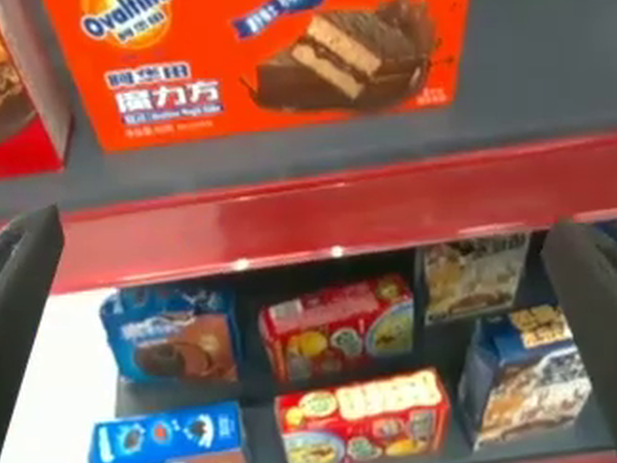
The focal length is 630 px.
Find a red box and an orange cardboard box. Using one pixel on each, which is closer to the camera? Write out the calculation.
Red box: pixel (364, 422), depth ≈ 52.7 cm
Orange cardboard box: pixel (246, 23), depth ≈ 24.8 cm
Compare the depths: 24.8 < 52.7
Closer: orange cardboard box
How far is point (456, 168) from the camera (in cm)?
27.2
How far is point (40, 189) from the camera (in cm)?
27.9
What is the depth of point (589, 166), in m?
0.276
